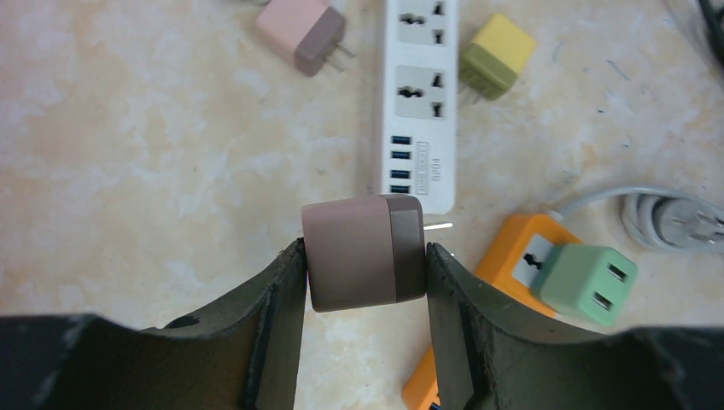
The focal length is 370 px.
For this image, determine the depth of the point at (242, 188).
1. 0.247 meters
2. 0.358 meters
1
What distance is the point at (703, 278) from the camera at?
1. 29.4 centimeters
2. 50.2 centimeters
1
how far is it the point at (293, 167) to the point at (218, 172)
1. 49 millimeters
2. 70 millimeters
1
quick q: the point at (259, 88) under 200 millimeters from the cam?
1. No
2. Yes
1
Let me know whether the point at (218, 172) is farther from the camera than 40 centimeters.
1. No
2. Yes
1
